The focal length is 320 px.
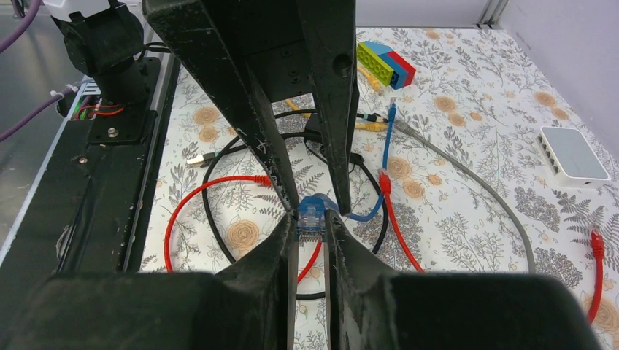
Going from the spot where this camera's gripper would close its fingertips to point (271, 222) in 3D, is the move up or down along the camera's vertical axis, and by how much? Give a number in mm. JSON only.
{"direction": "down", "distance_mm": 37}

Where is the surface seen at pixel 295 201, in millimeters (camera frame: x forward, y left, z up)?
(171, 9, -12)

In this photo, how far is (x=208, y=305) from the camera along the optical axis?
3.5 cm

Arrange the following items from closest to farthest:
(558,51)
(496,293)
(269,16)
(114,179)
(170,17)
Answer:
(496,293)
(170,17)
(269,16)
(114,179)
(558,51)

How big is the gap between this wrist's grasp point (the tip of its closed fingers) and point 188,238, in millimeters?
276

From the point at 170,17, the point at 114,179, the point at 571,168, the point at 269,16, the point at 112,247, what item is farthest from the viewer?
the point at 571,168

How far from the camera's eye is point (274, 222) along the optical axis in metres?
0.397

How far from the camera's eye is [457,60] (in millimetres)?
633

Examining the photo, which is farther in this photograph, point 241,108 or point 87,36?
point 87,36

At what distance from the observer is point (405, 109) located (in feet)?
1.761

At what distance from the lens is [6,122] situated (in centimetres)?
45.8

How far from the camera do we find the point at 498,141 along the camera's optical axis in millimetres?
508

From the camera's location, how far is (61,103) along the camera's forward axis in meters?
0.488

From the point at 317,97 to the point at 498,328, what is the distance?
0.119 metres

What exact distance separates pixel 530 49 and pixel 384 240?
1.929ft

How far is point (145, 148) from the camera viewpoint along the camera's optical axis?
44.6cm

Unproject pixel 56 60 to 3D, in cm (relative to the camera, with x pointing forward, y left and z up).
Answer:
(54.8, 45.0, 20.8)

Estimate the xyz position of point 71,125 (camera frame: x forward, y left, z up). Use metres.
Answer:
(0.458, 0.354, 0.078)

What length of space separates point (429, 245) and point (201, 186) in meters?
0.296

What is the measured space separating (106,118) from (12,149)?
124mm

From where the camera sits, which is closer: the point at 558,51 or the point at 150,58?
the point at 150,58

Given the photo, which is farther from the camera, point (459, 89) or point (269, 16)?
point (459, 89)

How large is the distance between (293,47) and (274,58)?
0.037ft

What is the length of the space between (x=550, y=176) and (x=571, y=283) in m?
0.167

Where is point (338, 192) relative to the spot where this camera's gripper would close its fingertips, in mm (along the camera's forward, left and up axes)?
(13, -14, 11)

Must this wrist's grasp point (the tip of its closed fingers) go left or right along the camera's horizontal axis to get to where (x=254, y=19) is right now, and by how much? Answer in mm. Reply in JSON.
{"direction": "left", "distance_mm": 23}

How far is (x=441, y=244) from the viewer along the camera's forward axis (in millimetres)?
396
